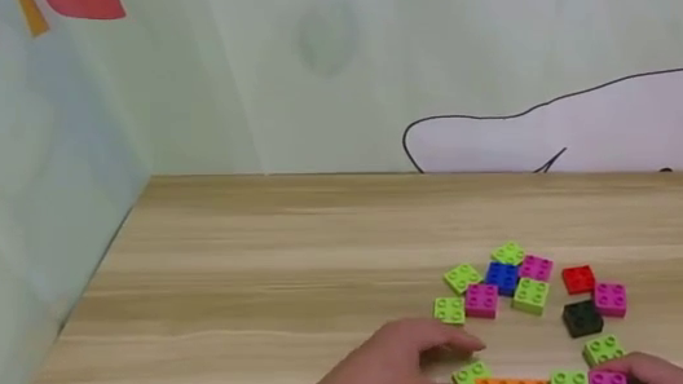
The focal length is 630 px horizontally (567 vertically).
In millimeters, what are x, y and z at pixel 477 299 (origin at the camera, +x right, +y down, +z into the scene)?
(140, 123, 656)

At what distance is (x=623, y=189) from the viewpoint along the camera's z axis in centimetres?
75.0

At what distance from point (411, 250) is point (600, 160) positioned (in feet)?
0.90

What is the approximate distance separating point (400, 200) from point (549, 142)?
0.660 feet

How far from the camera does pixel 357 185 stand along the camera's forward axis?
81.3cm

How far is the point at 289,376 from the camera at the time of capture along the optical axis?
0.64 meters

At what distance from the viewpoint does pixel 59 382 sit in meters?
0.67

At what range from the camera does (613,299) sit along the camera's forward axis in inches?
24.66

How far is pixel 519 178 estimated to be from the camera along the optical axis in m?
0.79

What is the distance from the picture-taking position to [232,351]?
66.7 centimetres

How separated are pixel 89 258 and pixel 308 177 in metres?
0.25

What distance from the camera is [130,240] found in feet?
2.58

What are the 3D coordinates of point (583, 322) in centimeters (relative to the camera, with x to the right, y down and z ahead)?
(24.0, 14.7, 62.1)

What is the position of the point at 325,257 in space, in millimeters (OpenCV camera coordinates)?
(-13, 79, 734)

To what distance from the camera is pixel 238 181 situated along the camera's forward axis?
83.7cm

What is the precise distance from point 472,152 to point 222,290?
0.33 meters

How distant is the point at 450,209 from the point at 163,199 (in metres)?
0.34
